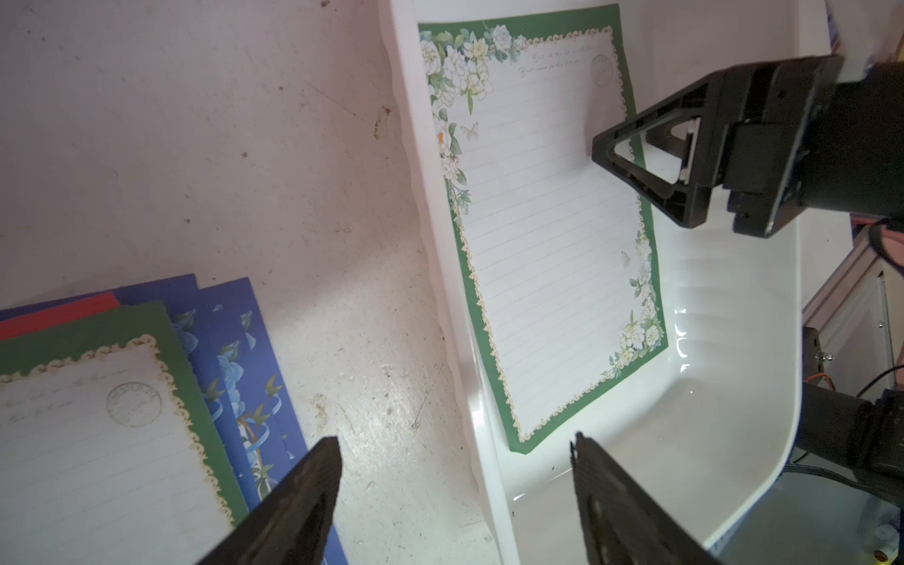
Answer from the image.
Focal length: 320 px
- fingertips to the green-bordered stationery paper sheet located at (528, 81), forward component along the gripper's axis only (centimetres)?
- Roughly 16.5 centimetres.
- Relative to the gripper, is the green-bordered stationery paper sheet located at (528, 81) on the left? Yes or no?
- no
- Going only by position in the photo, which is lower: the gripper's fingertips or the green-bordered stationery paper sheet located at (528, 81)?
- The gripper's fingertips.
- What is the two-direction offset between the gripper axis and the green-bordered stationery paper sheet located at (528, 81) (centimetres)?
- 4.7 centimetres to the right and 10.2 centimetres up.
